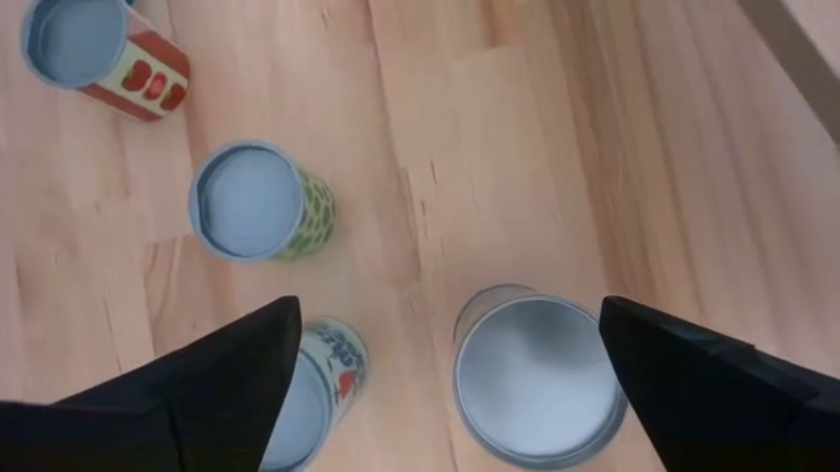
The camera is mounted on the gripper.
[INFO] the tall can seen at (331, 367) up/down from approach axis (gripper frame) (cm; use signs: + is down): 7.3
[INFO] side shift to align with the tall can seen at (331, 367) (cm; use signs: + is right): -5.1
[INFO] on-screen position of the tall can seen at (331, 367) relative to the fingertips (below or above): below
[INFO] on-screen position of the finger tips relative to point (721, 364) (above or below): above
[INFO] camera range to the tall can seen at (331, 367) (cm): 20.2
